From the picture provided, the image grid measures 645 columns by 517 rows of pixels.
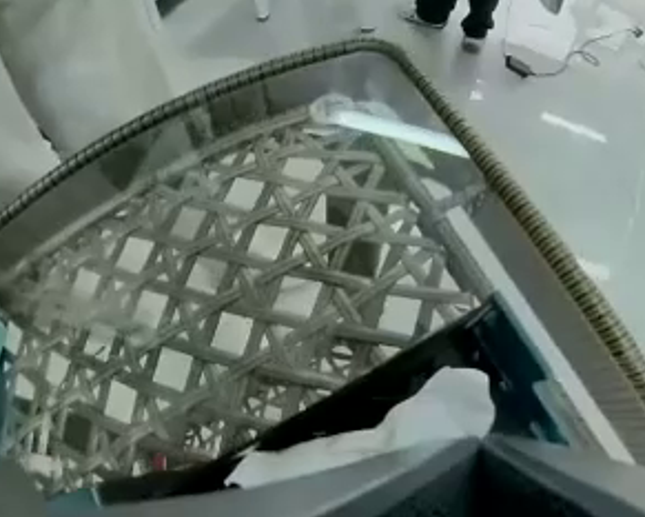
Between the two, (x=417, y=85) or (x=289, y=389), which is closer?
(x=289, y=389)

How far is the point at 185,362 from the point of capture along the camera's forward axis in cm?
20.1

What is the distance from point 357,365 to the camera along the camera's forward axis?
0.180m

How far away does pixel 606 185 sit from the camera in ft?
2.766

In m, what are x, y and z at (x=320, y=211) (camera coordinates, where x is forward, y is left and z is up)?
(0.222, 0.002, 0.029)

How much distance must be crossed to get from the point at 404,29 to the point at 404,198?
4.794 feet

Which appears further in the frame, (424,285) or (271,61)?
(271,61)

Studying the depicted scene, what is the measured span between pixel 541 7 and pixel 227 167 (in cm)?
210.1

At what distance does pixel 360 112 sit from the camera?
0.814 feet

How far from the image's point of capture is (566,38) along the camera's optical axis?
1201 mm

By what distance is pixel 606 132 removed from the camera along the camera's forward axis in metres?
0.932

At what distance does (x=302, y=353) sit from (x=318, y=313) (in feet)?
0.077

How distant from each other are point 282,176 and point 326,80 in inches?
3.64

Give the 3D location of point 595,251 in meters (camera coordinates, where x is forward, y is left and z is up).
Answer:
(0.765, -0.791, 0.026)

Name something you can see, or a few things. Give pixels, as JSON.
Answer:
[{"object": "dark box", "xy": [346, 402]}]

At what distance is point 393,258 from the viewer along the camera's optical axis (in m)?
0.201

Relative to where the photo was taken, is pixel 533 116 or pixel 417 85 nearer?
pixel 417 85

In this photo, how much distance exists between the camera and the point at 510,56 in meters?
1.116
